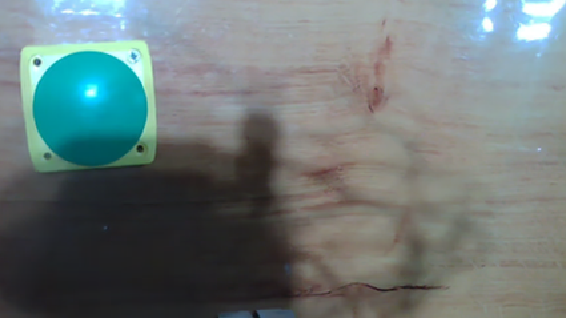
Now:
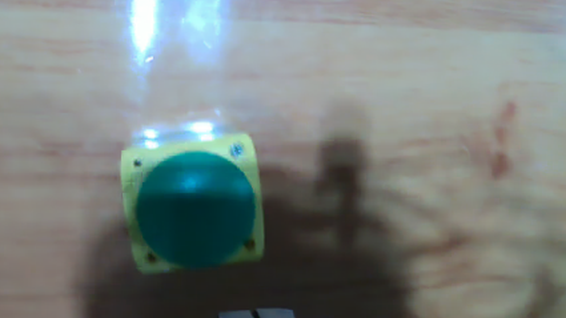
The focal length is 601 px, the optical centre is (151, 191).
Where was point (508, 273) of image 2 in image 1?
[374, 196]
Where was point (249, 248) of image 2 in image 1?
[141, 152]
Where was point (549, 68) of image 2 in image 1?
[423, 9]
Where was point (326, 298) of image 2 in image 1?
[214, 212]
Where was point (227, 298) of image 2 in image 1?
[123, 209]
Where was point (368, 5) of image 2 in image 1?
out of view
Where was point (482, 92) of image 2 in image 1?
[363, 27]
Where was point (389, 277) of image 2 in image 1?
[271, 195]
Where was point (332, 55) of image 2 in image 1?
out of view
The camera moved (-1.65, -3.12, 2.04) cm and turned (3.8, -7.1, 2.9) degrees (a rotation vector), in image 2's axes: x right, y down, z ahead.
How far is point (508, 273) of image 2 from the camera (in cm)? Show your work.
Match in image 1: (374, 196)
Lens distortion: small
With the camera's turn undone = (374, 196) rotated by (-3.8, 7.1, -2.9) degrees = (465, 223)
Parallax in y = 223 - 273 = -50 px
Pixels from centre = 223 - 191 = 32 px
Depth = (focal length × move down - pixels from centre × move ahead) / parallax = (601 × (-3.12) - 32 × 2.04) / (-50) = (-1875.12 - 65.28) / (-50) = -1940.4 / (-50) = 38.8 cm
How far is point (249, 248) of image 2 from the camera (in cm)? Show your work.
Match in image 1: (141, 152)
Lens distortion: small
With the camera's turn undone = (141, 152) rotated by (-3.8, 7.1, -2.9) degrees = (215, 191)
Parallax in y = 191 - 248 = -57 px
Pixels from centre = 191 - 191 = 0 px
Depth = (focal length × move down - pixels from centre × move ahead) / parallax = (601 × (-3.12) - 0 × 2.04) / (-57) = (-1875.12 - 0) / (-57) = -1875.12 / (-57) = 32.9 cm
